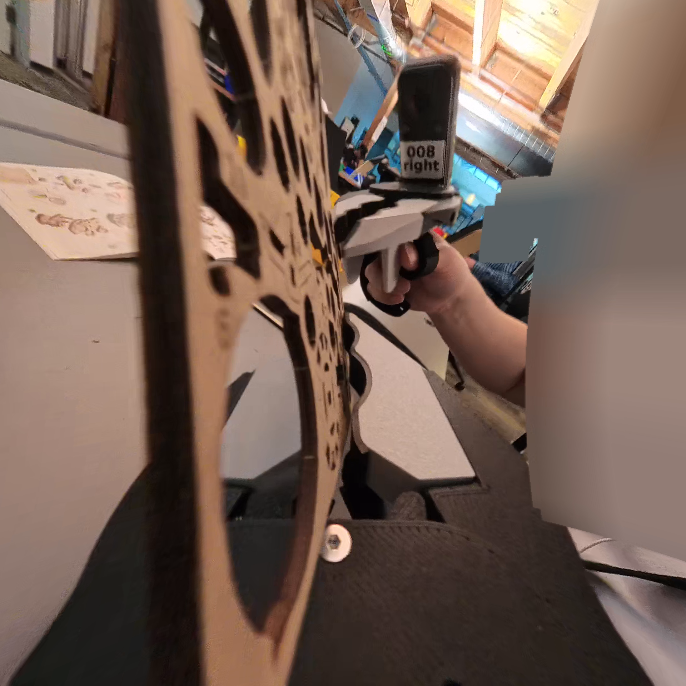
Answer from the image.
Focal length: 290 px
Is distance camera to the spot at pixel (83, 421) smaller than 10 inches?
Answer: Yes
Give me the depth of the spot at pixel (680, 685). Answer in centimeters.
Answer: 12.4 centimeters
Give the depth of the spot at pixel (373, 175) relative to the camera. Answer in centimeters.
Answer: 497.6 centimeters
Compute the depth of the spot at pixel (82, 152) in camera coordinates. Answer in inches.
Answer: 14.6 inches
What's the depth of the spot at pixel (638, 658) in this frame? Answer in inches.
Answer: 5.3 inches
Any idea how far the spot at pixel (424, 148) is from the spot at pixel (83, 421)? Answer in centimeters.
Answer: 30.3 centimeters
